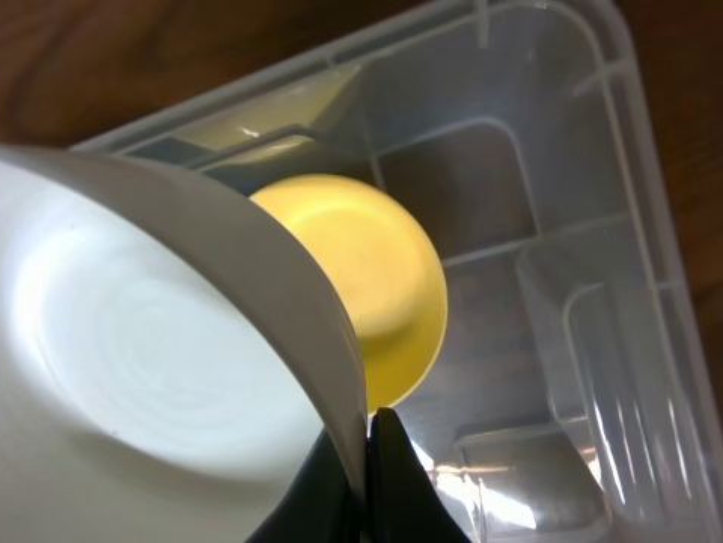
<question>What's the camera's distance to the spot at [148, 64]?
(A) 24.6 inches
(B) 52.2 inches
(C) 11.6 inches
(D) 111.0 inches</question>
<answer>(C)</answer>
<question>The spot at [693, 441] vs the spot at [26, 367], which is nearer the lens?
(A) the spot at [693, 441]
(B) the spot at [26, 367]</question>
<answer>(B)</answer>
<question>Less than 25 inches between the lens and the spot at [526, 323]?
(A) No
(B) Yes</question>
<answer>(B)</answer>
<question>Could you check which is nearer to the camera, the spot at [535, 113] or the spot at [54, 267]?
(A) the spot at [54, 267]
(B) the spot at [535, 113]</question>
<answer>(A)</answer>
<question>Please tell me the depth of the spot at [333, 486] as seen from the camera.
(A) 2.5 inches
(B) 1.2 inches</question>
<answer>(A)</answer>
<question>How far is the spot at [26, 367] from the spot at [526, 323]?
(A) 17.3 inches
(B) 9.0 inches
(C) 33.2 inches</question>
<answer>(B)</answer>
